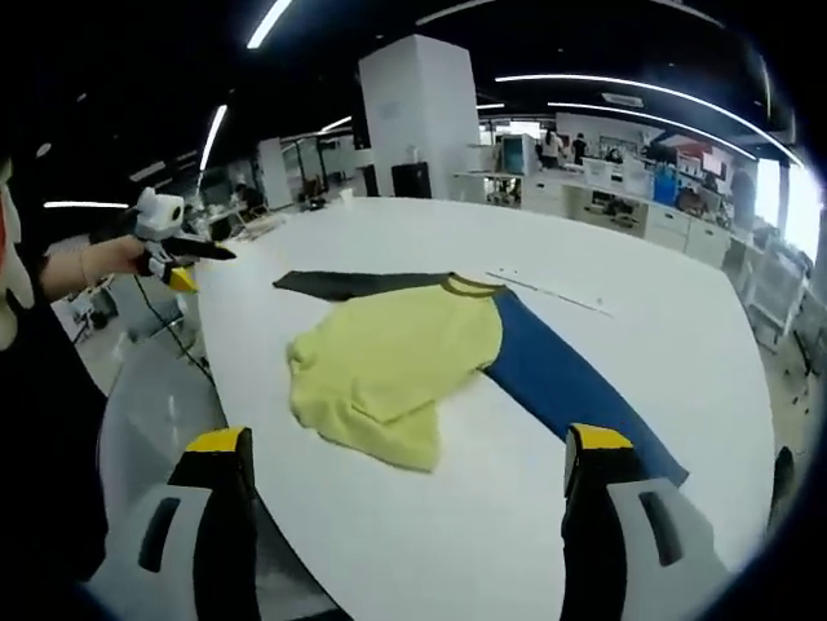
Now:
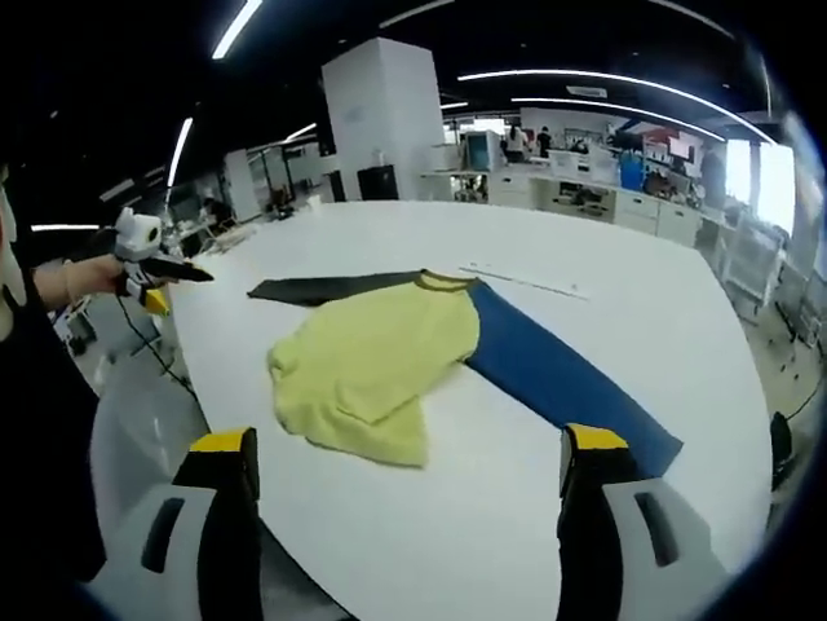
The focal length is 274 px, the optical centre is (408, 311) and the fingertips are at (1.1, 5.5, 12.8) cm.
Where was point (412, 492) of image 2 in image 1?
[421, 494]
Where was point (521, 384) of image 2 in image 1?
[537, 398]
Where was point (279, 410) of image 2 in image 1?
[294, 403]
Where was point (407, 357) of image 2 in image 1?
[427, 361]
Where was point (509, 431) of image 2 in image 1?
[521, 443]
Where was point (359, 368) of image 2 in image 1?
[379, 367]
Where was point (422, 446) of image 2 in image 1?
[434, 452]
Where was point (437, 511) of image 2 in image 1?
[441, 516]
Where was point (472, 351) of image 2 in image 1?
[492, 359]
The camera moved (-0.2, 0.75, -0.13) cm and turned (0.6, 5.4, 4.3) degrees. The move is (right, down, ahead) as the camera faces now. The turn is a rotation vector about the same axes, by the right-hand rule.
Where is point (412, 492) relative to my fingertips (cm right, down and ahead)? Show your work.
Match in image 1: (421, 494)
Lens distortion: too large to triangulate
Depth ≈ 22.1 cm
Right of the camera ≈ 0.4 cm
Down from the camera ≈ 17.2 cm
From the fingertips = (right, down, depth) - fingertips = (0.4, 17.2, 22.1) - (1.1, 5.5, 12.8) = (-0.7, 11.7, 9.3) cm
Is that point where the fingertips would close? no
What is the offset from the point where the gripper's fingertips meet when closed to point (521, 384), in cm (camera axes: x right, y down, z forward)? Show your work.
Match in image 1: (537, 398)
Lens distortion: too large to triangulate
Depth ≈ 30.9 cm
Right of the camera ≈ 13.9 cm
Down from the camera ≈ 9.0 cm
From the fingertips = (right, down, depth) - fingertips = (13.9, 9.0, 30.9) - (1.1, 5.5, 12.8) = (12.8, 3.5, 18.1) cm
Is that point where the fingertips would close? no
